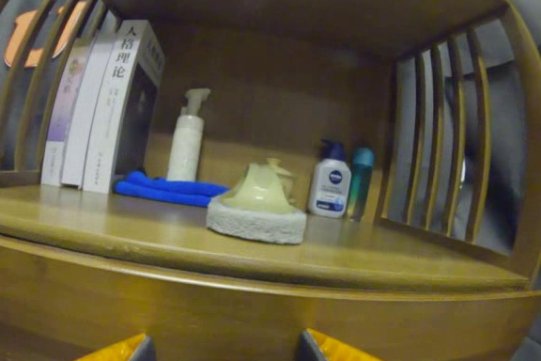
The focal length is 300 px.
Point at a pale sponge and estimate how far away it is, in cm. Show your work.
Location: (278, 227)
Endpoints: (206, 214), (305, 230)
Size in pixels = √((305 - 206)² + (230 - 214)²) = 100 px
Physical size ≈ 6.7 cm
Depth = focal length · physical size / size in pixels = 300 · 6.7 / 100 = 20.1 cm
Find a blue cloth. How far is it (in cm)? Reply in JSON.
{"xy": [186, 193], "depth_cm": 34.8}
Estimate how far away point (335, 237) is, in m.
0.259
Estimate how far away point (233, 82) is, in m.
0.465
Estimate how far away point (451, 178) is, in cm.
30.5
